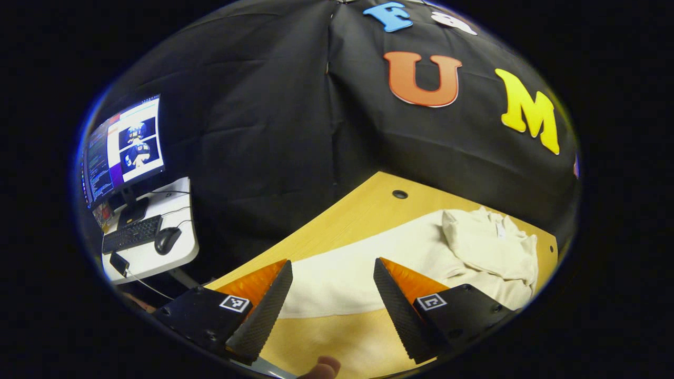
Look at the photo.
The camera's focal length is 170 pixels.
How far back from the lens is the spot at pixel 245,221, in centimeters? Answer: Around 81.0 cm.
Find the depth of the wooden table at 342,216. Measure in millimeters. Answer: Around 409 mm.
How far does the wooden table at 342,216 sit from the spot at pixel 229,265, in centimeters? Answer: Around 104.0 cm.
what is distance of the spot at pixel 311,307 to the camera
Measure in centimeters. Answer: Around 19.9 cm.
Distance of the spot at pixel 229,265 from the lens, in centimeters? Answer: Around 90.9 cm.
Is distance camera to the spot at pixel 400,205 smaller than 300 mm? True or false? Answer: False.
